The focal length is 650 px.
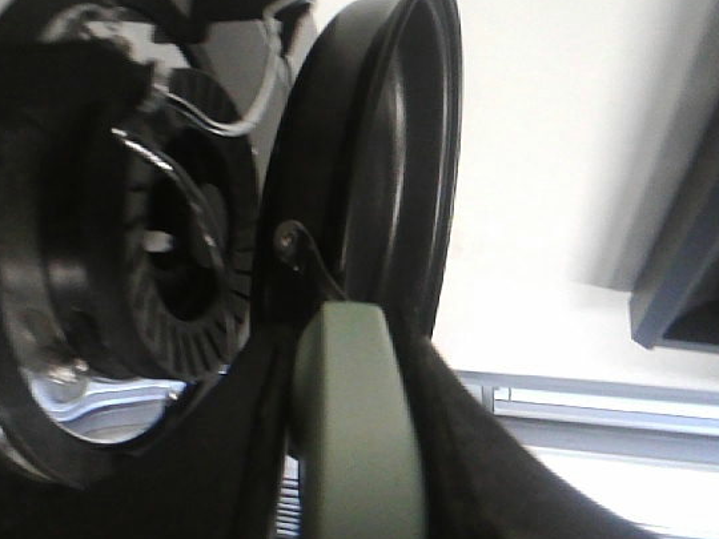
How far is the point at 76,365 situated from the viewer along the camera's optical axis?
7.91 inches

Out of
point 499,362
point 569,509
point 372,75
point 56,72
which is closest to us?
point 569,509

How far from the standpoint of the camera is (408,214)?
309 millimetres

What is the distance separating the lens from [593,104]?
0.541 meters

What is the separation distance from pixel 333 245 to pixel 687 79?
0.459 m

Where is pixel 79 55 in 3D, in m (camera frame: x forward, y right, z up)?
(0.133, -0.058, 0.045)

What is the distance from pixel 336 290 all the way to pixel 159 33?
0.152m

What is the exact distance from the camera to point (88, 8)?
0.208 metres

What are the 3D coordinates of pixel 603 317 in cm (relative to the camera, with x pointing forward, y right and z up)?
(93.8, 34.4, -6.7)

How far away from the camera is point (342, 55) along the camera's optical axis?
17.1 cm

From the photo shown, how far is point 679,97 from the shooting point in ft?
1.724

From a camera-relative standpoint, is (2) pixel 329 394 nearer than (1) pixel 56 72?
Yes

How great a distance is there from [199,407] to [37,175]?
0.401 ft

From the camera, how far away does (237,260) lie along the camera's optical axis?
0.266 m

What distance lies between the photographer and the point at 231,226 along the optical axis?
259 mm

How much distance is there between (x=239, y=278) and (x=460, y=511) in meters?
0.207

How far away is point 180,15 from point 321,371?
0.211m

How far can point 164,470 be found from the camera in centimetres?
7.3

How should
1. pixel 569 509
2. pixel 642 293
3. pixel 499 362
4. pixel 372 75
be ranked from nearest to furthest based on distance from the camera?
pixel 569 509
pixel 372 75
pixel 642 293
pixel 499 362

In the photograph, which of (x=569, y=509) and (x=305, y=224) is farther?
(x=305, y=224)

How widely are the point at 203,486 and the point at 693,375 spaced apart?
3.883 feet

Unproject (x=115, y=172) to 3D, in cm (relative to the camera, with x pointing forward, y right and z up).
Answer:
(18.6, -7.0, 2.8)
